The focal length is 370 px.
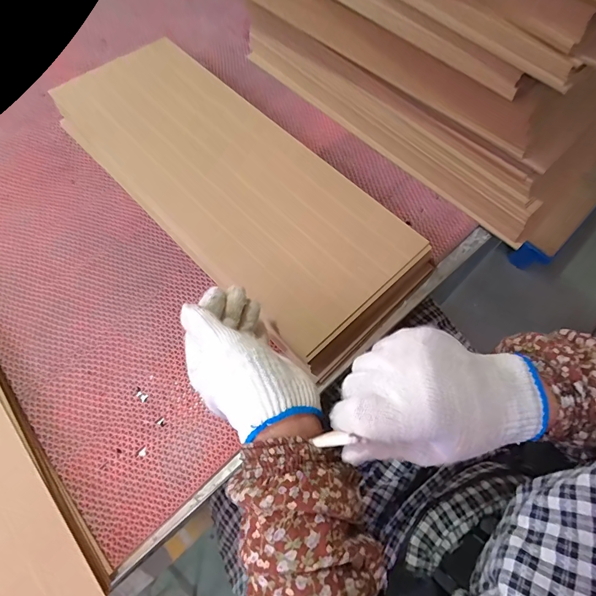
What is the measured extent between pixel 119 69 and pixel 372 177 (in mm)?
389

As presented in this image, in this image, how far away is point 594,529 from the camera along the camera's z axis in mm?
203

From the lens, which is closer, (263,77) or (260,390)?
(260,390)

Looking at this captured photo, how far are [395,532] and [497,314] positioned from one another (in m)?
1.008

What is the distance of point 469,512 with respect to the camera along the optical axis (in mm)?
332

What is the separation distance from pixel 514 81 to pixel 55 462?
0.571 metres

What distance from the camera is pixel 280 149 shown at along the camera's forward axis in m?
0.487

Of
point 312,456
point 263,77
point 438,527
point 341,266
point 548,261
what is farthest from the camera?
point 548,261

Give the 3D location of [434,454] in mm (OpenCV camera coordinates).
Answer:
(90, 104, 247)

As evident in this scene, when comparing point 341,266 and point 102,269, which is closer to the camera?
point 341,266

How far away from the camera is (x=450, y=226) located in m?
0.484

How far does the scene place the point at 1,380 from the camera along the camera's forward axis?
383 mm

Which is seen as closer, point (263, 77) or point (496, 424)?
point (496, 424)

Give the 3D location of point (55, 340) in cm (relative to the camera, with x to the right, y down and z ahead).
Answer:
(-27.2, 4.8, 42.0)

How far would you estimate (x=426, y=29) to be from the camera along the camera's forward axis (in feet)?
1.237

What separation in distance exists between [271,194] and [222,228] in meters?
0.073

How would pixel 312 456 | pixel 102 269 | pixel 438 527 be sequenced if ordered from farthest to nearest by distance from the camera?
pixel 102 269 → pixel 438 527 → pixel 312 456

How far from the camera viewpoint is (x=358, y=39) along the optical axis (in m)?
0.446

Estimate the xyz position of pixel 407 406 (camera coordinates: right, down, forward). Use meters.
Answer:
(0.067, 0.067, 0.231)

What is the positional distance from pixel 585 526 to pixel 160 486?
0.333 m

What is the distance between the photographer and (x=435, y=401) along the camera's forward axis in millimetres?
231

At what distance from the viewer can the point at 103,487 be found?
35.4cm

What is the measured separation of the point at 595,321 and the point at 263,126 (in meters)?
1.242
